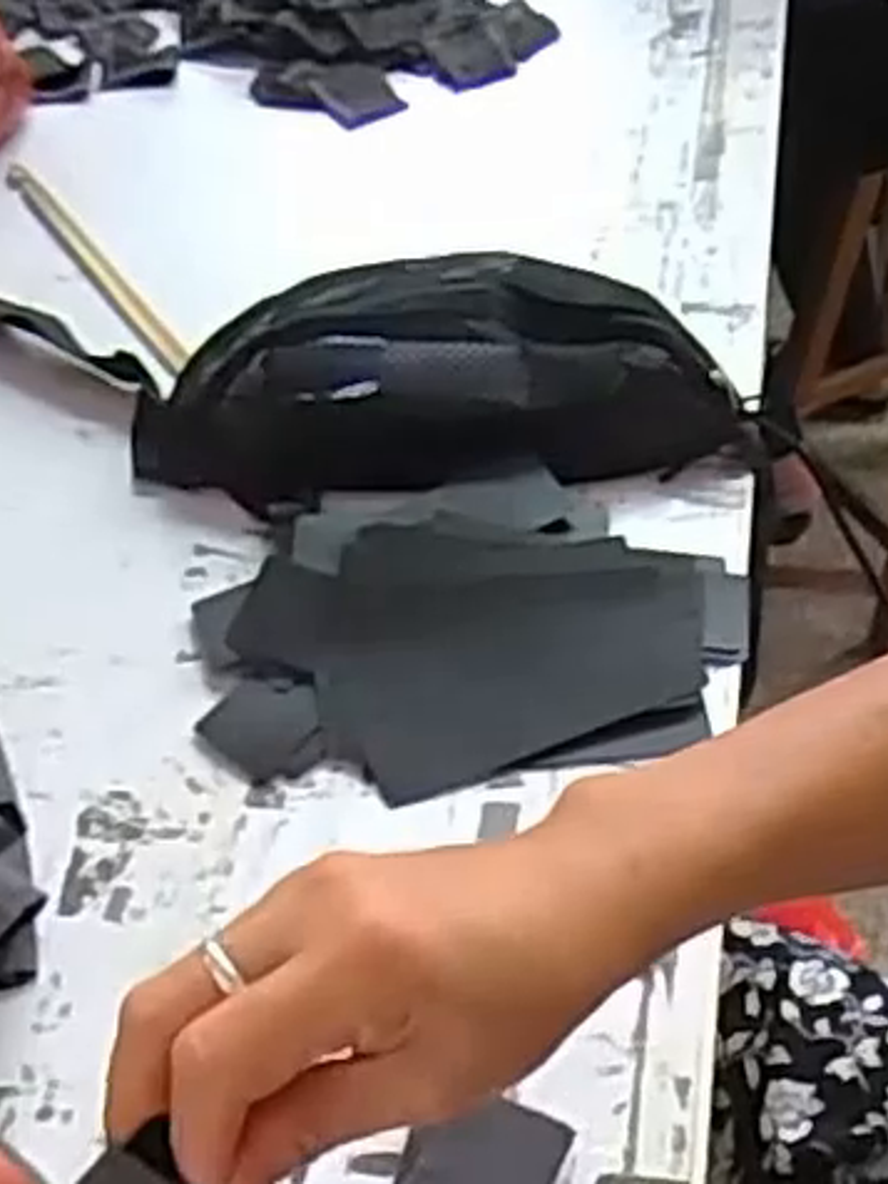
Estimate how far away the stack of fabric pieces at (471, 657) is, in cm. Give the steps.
Opposite edges: (204, 664), (747, 584)
Physical size ≈ 24.9 cm
Apparent size = √((747 - 204)² + (664 - 584)²) = 549 px
Focal length ≈ 1480 px
Depth = focal length · physical size / apparent size = 1480 · 24.9 / 549 = 67.1 cm
